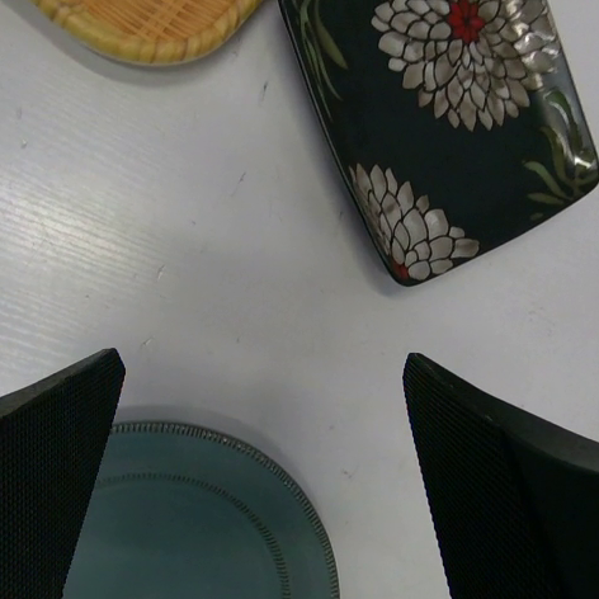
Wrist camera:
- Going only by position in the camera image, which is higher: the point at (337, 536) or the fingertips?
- In the camera image, the fingertips appear higher than the point at (337, 536).
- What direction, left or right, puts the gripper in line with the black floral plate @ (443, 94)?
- Right, I think.
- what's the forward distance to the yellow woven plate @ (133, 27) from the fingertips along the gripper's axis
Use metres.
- 0.175m along the approach axis.
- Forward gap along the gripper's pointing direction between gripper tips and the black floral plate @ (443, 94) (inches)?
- Approx. 8.9in.
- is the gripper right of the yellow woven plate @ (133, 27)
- Yes
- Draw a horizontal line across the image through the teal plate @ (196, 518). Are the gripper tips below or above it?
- The gripper tips appear above the teal plate @ (196, 518) in the image.
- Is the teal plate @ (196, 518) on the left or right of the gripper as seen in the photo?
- I'm going with left.
